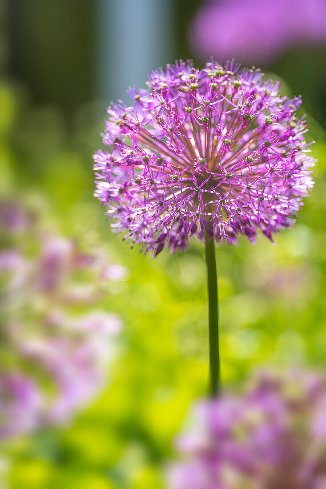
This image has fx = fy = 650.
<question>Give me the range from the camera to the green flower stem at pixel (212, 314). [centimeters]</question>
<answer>29.1 cm</answer>
